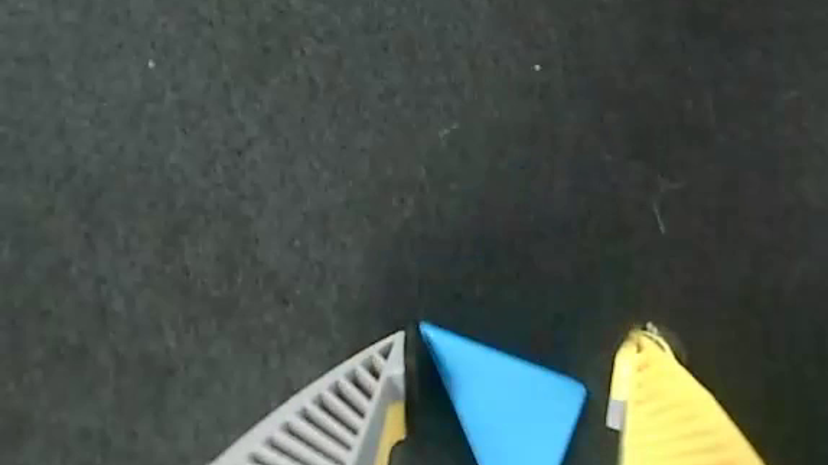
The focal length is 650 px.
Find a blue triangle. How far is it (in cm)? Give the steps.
Location: (508, 439)
Endpoints: (467, 441), (586, 390)
Apparent size = √((586 - 467)² + (441 - 390)²) = 129 px
Actual size ≈ 2.5 cm
Depth = focal length · actual size / apparent size = 650 · 2.5 / 129 = 12.6 cm
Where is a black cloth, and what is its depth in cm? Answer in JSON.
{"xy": [289, 133], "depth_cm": 12.5}
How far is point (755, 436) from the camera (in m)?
0.13
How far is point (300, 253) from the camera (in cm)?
12.6
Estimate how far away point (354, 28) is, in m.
0.12
